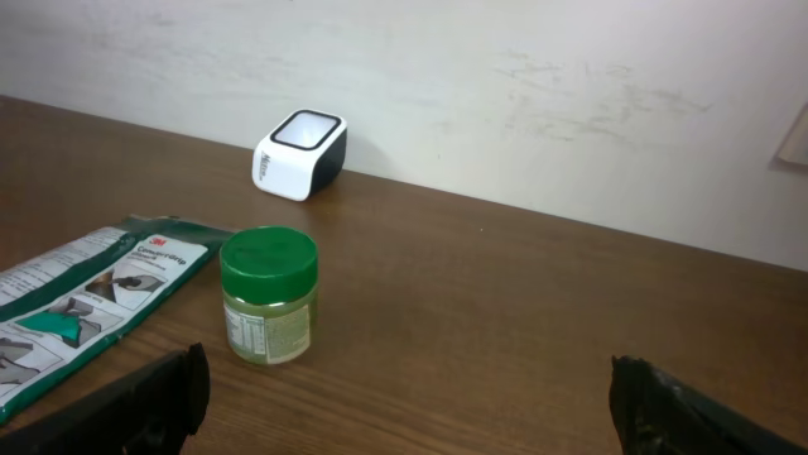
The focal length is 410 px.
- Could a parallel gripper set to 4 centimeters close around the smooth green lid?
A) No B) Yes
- A
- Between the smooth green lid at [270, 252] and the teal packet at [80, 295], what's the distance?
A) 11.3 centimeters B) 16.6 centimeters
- B
